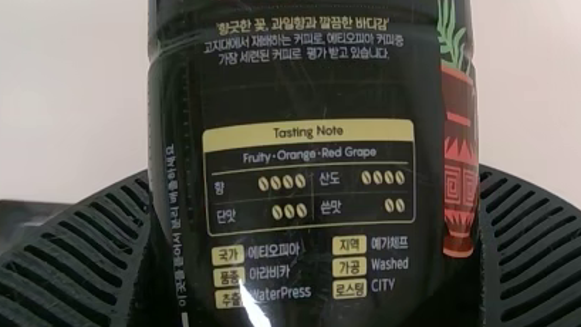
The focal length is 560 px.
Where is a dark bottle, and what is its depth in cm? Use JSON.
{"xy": [316, 154], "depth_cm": 8.4}
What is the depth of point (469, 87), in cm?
9.8
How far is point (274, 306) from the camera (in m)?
0.083
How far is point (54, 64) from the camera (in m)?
0.263
